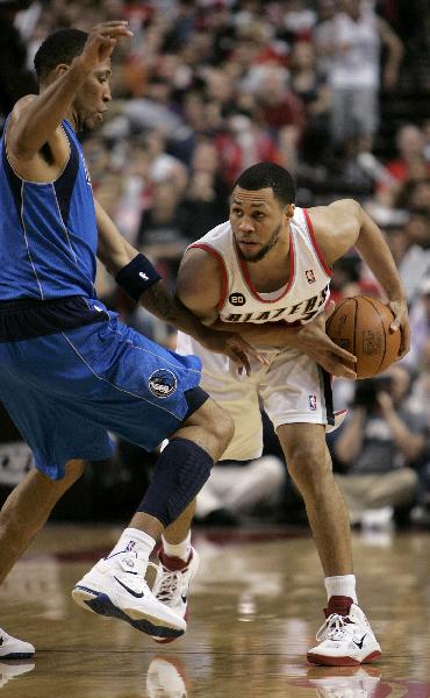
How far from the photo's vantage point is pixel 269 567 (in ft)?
42.8

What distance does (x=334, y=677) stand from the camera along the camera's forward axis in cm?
737

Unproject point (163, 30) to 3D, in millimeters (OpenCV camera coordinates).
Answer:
(-537, -3298, 26609)

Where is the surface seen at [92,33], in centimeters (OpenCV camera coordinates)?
(-32, -84, 679)

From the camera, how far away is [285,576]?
1227cm

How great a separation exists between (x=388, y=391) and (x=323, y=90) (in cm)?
723

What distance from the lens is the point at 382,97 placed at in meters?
25.4

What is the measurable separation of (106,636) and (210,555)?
5.40m

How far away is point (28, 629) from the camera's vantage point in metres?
9.14

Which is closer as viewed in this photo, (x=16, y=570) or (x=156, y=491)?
(x=156, y=491)

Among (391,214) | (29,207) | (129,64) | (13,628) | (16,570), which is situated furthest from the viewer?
(129,64)

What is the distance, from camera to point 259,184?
27.0ft

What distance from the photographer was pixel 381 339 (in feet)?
28.6

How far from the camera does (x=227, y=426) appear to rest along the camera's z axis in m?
7.75

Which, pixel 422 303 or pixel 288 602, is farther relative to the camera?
pixel 422 303

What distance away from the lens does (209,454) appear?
7.52m

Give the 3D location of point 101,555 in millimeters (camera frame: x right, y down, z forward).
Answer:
(-614, 1119, 13906)

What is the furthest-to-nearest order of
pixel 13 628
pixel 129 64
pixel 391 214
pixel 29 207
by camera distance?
pixel 129 64 > pixel 391 214 > pixel 13 628 > pixel 29 207

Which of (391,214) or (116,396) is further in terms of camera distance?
(391,214)

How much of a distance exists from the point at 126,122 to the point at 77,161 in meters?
17.8

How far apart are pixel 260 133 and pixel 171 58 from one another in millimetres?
2797

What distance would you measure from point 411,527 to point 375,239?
331 inches

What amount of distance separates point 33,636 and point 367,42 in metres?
15.8
